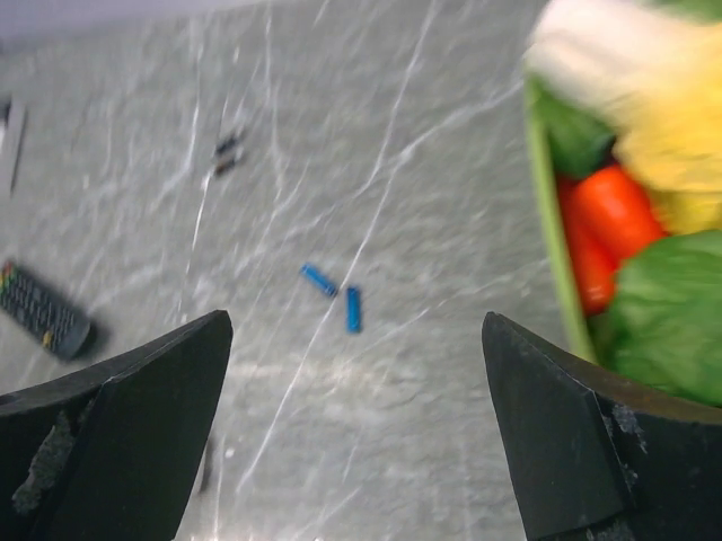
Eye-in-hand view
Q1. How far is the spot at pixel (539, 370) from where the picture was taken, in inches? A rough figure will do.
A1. Roughly 4 inches from the viewpoint.

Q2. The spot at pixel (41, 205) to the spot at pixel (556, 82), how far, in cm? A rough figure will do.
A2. Around 61 centimetres, point to point.

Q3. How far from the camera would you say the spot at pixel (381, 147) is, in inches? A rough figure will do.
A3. Close to 18 inches.

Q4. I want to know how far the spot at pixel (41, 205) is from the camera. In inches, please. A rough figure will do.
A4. 22 inches from the camera.

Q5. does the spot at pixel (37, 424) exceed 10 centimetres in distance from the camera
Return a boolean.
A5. false

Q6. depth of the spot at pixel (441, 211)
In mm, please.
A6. It's about 425 millimetres away.

